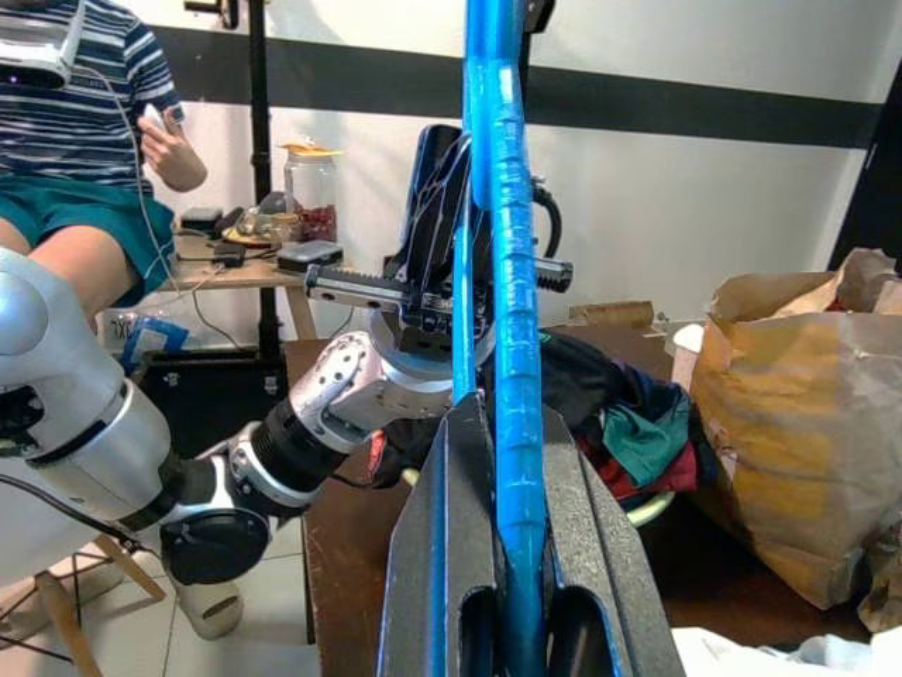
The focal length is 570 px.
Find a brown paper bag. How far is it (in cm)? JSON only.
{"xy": [797, 391], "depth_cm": 45.1}
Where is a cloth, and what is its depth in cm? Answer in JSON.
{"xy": [38, 205], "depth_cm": 104.2}
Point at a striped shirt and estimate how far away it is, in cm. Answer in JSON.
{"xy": [66, 133], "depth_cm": 109.0}
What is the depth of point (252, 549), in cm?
38.4
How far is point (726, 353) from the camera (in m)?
0.503
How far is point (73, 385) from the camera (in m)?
0.317
